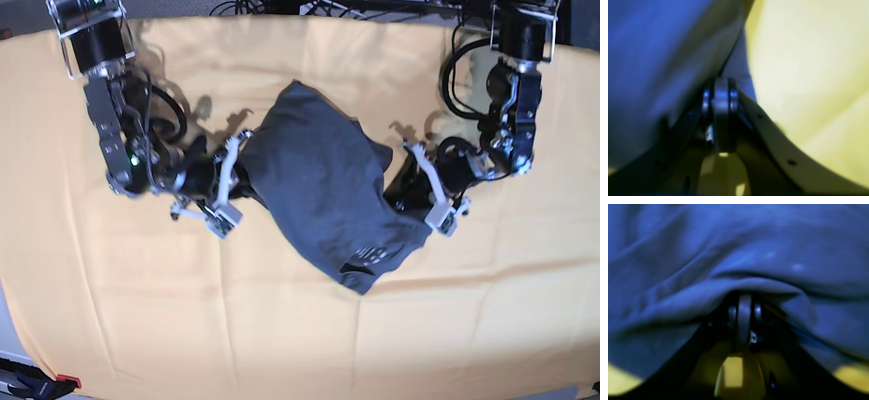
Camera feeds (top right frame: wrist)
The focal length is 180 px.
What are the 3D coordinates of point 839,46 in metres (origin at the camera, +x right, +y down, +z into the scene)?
(0.064, -0.033, 0.118)

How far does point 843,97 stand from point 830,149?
0.033 meters

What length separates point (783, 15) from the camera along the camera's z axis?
0.121 metres

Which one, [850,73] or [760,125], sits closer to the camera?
[760,125]

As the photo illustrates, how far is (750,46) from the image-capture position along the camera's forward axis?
0.120m

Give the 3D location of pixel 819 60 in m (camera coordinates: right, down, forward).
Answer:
(0.051, -0.024, 0.118)

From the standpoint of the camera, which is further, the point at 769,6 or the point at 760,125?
the point at 769,6

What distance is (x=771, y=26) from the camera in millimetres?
120

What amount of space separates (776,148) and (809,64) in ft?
0.237

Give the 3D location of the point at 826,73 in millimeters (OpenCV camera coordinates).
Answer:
(55, -16, 117)

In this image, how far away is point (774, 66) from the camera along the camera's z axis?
0.118 m

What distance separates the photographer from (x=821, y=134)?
11.3cm

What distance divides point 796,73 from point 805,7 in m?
0.045

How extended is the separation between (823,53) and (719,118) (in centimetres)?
7.9

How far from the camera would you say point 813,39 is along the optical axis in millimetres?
119

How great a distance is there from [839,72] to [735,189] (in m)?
0.098

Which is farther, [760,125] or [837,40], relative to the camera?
[837,40]

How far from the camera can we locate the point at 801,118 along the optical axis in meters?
0.115

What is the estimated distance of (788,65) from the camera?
0.118 meters

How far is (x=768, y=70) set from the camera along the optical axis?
118mm

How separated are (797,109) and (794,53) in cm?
3.6
